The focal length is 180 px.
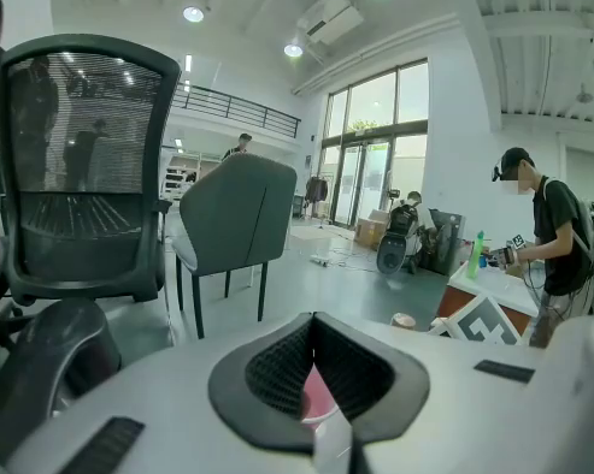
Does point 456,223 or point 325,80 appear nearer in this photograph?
point 456,223

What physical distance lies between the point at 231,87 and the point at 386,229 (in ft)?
16.608

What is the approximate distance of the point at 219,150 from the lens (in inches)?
190.53

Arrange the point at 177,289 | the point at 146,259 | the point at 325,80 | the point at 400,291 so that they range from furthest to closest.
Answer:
the point at 325,80
the point at 400,291
the point at 177,289
the point at 146,259

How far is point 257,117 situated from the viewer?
442.9cm

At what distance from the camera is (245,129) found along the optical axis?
170.42 inches

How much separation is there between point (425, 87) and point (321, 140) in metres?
3.056

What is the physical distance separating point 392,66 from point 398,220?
13.586 feet

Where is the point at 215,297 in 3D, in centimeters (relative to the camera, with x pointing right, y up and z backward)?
(-51.0, -38.2, -106.5)

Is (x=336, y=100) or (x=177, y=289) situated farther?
(x=336, y=100)

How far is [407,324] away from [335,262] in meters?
1.897

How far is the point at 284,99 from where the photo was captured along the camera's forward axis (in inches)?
183.30

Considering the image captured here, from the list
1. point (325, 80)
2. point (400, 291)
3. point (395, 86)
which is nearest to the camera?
point (400, 291)

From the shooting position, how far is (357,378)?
0.231ft

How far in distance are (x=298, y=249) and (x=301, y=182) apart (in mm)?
3393

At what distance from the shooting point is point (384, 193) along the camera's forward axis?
3.661 metres

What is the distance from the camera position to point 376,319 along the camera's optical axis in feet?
3.533

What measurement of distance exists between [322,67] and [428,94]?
121.06 inches

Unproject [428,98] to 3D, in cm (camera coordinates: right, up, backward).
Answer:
(264.0, 279.6, -255.1)

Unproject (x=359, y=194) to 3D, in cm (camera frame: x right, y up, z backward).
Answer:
(152.3, 103.8, -418.9)

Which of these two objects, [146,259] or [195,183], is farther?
[195,183]

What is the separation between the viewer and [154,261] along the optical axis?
0.425 m

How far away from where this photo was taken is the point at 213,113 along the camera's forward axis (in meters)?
3.778
